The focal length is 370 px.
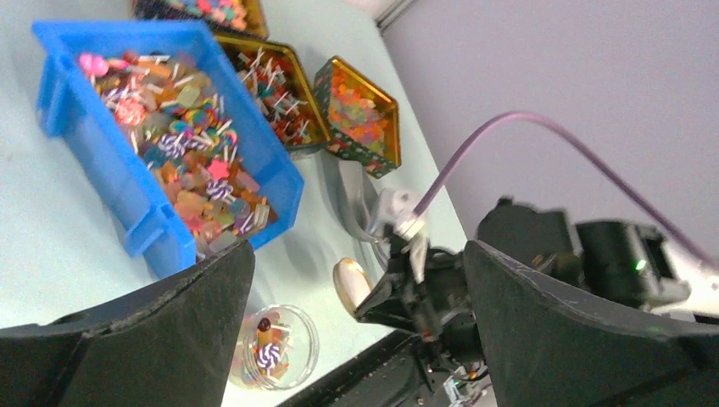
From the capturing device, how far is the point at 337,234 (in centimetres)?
56.4

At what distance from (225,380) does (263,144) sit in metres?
0.310

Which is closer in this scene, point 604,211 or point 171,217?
point 171,217

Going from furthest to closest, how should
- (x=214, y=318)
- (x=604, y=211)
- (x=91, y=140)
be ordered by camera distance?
(x=604, y=211) → (x=91, y=140) → (x=214, y=318)

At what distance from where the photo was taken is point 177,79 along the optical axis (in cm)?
37.5

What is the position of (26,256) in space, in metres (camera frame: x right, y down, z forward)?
(-0.282, 0.044, 0.303)

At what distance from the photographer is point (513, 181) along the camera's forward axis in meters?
0.839

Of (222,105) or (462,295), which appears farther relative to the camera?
(222,105)

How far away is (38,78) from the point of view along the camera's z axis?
0.358 m

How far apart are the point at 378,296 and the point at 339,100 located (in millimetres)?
415

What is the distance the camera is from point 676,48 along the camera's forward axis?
0.628m

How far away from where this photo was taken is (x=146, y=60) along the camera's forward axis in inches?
14.04

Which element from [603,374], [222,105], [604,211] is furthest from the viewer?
[604,211]

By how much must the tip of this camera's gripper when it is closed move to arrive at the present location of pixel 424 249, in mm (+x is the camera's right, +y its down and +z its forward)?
(57, 22, 170)

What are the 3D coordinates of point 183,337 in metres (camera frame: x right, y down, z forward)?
(-0.045, 0.034, 0.091)

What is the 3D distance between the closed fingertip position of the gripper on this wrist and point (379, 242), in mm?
431

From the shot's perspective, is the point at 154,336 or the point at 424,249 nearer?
the point at 154,336

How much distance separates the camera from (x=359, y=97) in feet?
2.370

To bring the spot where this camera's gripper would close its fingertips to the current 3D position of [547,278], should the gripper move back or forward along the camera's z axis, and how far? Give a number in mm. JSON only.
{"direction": "back", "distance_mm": 48}

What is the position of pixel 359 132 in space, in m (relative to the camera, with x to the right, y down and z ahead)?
(-0.006, -0.134, 0.681)

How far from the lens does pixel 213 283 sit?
109 millimetres

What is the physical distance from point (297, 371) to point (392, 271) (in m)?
0.177

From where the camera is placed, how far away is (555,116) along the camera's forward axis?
0.764 metres

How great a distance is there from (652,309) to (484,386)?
45.6 centimetres

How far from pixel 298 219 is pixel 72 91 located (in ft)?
0.958

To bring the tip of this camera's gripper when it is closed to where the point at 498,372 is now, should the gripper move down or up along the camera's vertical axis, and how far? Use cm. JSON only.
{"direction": "down", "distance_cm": 3.5}

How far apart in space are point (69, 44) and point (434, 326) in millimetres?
404
